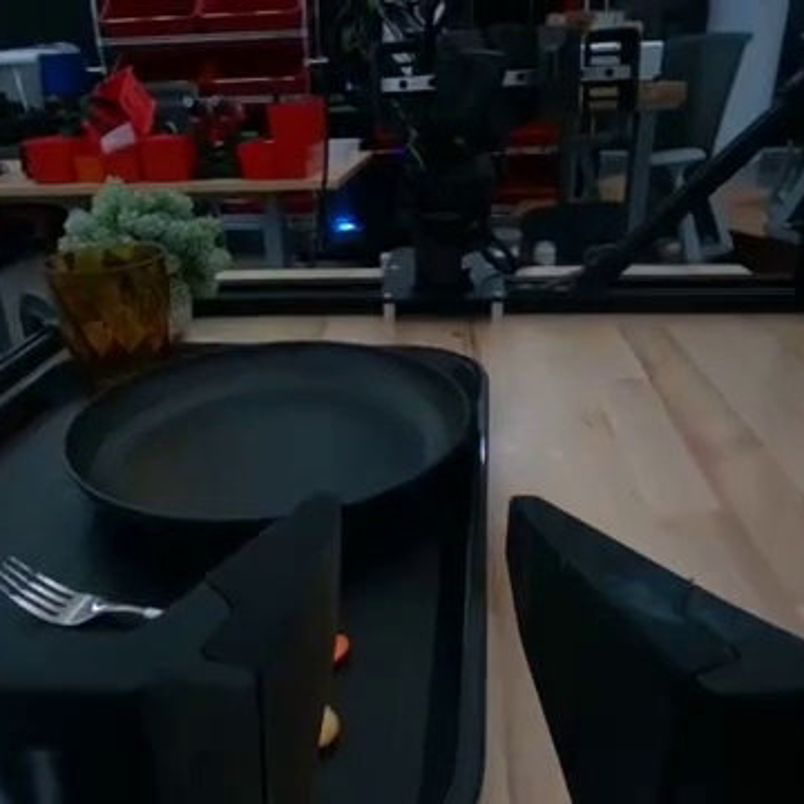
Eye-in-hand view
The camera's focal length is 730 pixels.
- What's the distance to the fork at x=65, y=606 from the camera position?
- Approximately 34.7 centimetres.
- For alignment with the fork at x=65, y=606, is a left correction of the hand required? Yes or no?
- Yes.
- Find the gripper-frame vertical offset from the pointing axis to the fork at x=65, y=606.
- Down 15.2 centimetres.
